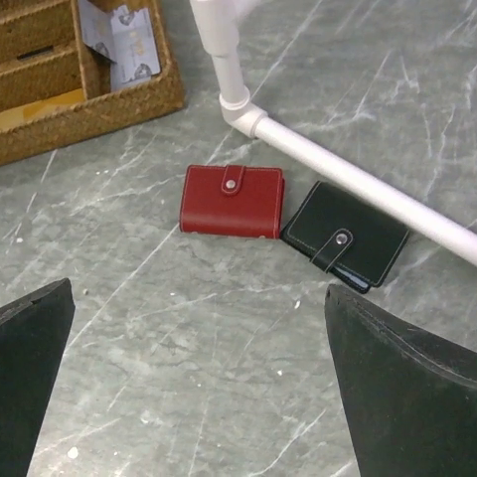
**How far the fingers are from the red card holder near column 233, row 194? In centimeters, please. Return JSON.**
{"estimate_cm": 31}

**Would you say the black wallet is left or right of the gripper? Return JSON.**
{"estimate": "right"}

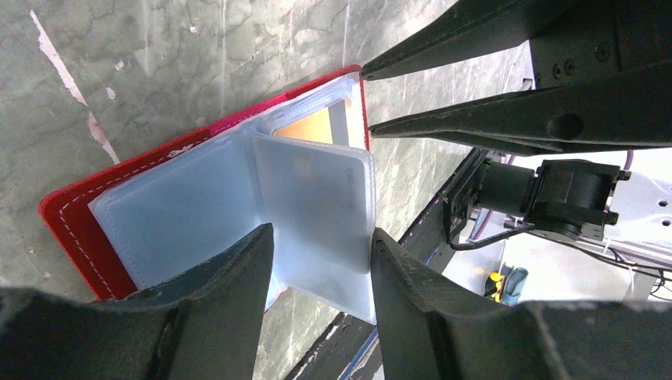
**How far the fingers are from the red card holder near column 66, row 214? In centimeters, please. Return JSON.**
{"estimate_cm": 9}

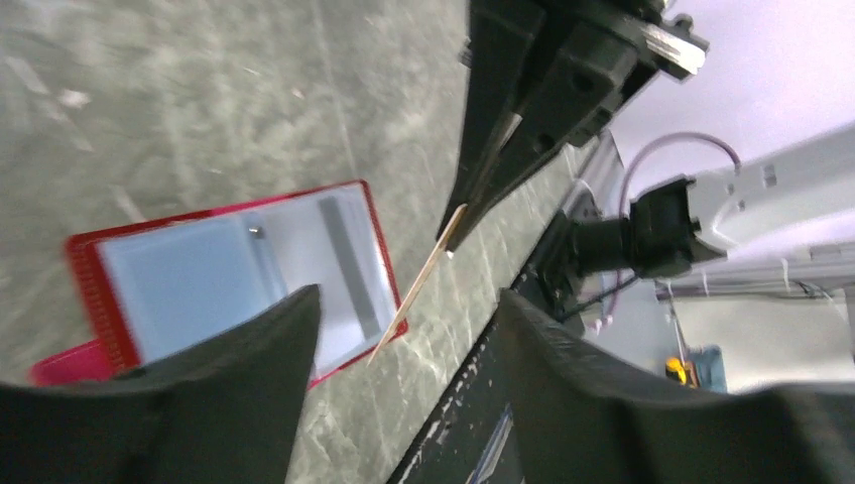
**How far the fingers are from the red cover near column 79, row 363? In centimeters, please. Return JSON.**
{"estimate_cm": 13}

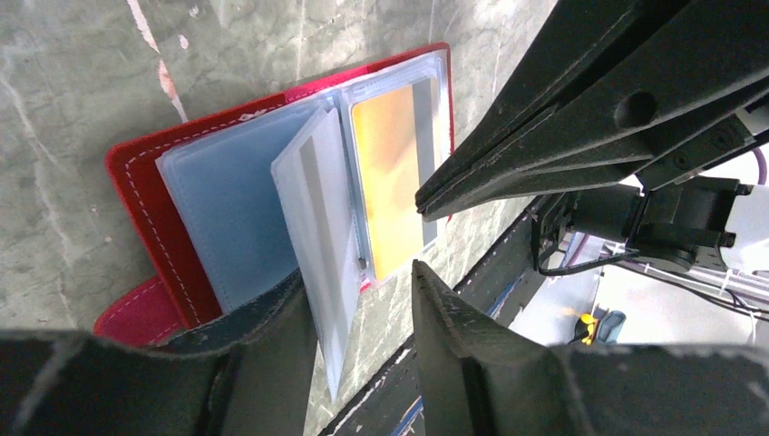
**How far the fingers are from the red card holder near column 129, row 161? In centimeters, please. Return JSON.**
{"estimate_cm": 8}

